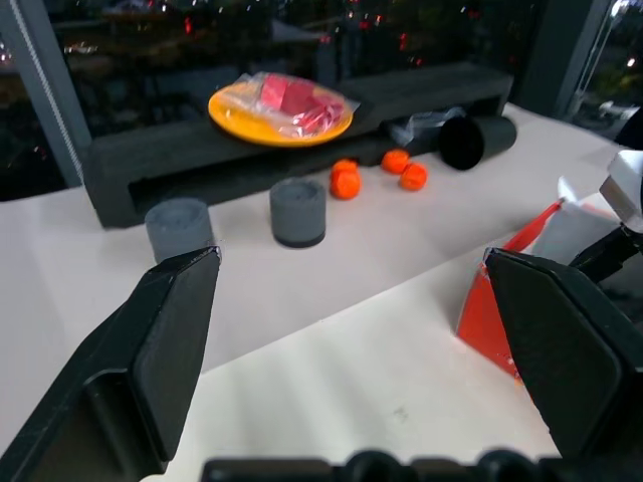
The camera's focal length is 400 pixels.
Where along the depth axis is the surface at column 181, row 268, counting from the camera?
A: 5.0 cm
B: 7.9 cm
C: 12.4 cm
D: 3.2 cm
B

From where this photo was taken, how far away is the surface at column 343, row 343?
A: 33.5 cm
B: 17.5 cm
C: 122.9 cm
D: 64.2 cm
A

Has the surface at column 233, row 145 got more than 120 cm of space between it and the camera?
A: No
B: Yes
A

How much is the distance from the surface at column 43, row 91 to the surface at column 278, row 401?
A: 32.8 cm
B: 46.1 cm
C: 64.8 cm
C

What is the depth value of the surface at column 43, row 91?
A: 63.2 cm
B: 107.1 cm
A

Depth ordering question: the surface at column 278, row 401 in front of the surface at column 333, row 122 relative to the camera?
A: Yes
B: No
A

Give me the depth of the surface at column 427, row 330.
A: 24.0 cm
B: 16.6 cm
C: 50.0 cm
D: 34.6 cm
D

